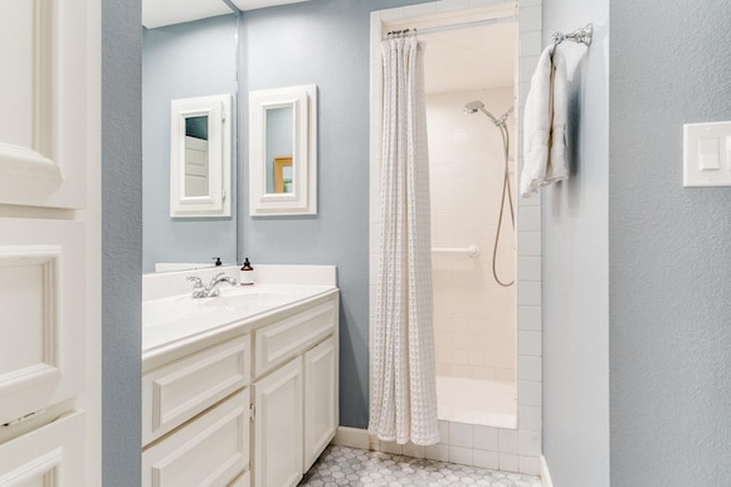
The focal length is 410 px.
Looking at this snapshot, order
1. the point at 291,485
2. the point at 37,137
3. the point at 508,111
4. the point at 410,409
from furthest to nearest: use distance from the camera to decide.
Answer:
the point at 508,111 → the point at 410,409 → the point at 291,485 → the point at 37,137

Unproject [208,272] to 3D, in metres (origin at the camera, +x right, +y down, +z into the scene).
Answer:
(-0.76, 0.14, 2.00)

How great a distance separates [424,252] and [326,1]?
1423 millimetres

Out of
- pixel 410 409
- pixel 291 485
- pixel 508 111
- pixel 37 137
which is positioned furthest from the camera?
pixel 508 111

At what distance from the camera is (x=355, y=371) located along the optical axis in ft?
6.93

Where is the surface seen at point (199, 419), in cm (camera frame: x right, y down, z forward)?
(-45, 47, 112)

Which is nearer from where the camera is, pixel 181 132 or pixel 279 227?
pixel 181 132

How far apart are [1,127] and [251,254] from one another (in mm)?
1695

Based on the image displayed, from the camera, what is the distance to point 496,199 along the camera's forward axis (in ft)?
9.64

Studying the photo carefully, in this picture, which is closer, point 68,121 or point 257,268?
point 68,121

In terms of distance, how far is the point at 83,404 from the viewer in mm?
718

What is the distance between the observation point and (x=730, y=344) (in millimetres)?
825

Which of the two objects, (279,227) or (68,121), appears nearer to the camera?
(68,121)

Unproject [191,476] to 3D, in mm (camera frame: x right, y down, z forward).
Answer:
(-454, 610, 1092)

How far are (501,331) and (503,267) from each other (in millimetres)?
470

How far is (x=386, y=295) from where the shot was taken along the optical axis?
1973mm

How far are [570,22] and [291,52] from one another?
1.45 m

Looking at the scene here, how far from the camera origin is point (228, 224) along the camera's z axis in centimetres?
219

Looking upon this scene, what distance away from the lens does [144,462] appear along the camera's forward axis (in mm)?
944

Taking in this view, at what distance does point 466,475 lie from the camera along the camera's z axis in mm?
1867

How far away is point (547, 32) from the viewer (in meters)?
1.69

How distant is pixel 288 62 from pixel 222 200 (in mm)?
829

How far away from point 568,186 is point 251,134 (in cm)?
165
